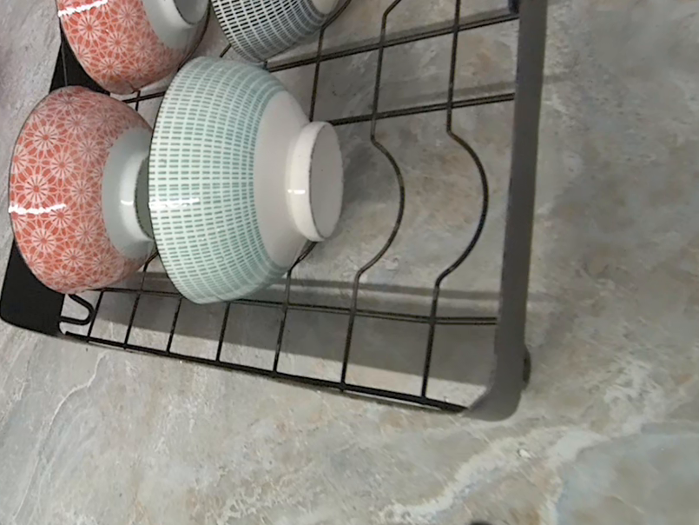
How much distance lies between the surface at (636, 212) and the surface at (36, 23), point to point, in inches?
Roughly 21.0 inches.
please estimate depth for the surface at (560, 277)
(in inches)
It's roughly 11.0 inches from the lens.
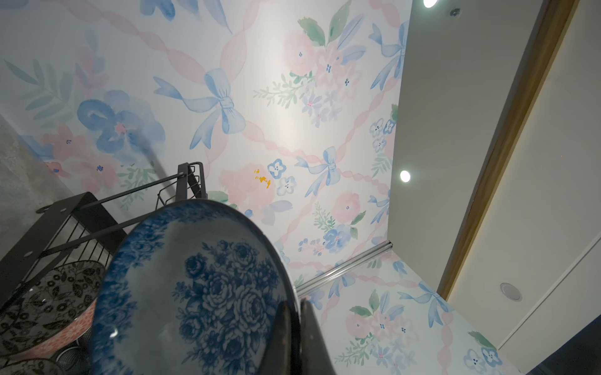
How much distance lies between the surface at (267, 13) and the surface at (191, 236), point to point, in inches?
Roughly 20.1 inches.
please estimate depth for the surface at (447, 16)
(in inches)
It's roughly 46.9 inches from the lens.
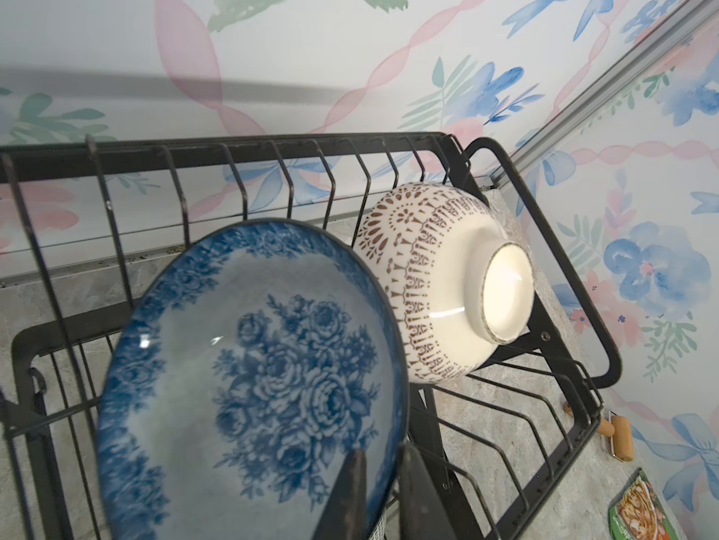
How much distance lies between the surface at (526, 458) and the surface at (655, 141), point to point, in inches?
Roughly 19.7 inches.
please estimate depth for the surface at (526, 458)
(in inches)
It's roughly 19.3 inches from the lens.
